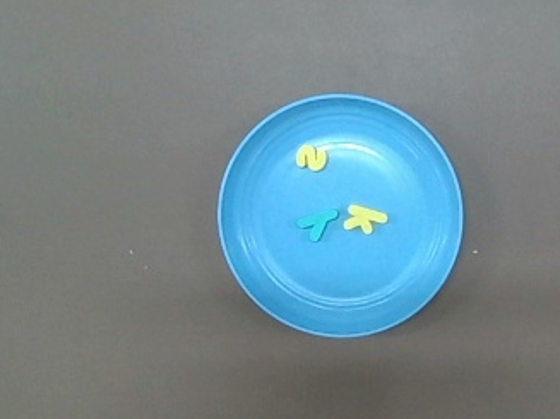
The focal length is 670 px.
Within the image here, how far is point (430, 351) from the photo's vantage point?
1.818ft

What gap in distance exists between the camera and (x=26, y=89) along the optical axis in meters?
0.596

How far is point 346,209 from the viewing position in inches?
21.62

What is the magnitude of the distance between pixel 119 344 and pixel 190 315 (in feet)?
0.230

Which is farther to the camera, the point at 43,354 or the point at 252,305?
the point at 43,354

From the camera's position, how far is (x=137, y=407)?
606 mm

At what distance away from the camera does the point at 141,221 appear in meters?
0.589

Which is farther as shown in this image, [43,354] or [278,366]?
[43,354]

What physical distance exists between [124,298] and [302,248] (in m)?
0.163

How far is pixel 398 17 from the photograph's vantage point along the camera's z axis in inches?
21.03

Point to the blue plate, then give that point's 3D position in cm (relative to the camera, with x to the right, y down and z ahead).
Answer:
(346, 293), at (5.7, 7.1, 55.5)

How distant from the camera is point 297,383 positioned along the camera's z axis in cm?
57.8

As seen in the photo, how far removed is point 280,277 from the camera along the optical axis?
56.2 centimetres

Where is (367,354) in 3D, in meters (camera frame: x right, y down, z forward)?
(0.076, 0.125, 0.564)

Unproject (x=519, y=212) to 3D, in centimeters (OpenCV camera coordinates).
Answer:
(19.9, 0.3, 53.0)

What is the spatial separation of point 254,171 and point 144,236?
0.114m

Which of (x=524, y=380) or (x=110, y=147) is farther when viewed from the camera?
(x=110, y=147)
